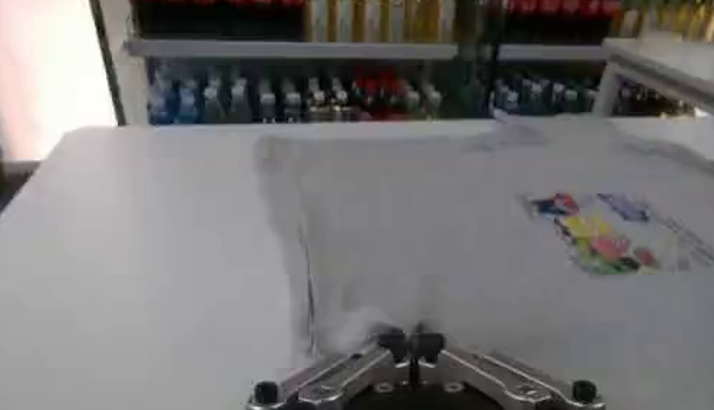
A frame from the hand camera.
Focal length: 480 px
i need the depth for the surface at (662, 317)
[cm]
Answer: 35.7
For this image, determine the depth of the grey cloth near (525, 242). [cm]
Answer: 43.7
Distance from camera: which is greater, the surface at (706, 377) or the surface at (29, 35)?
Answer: surface at (29, 35)
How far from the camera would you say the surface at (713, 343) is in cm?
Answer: 33.7
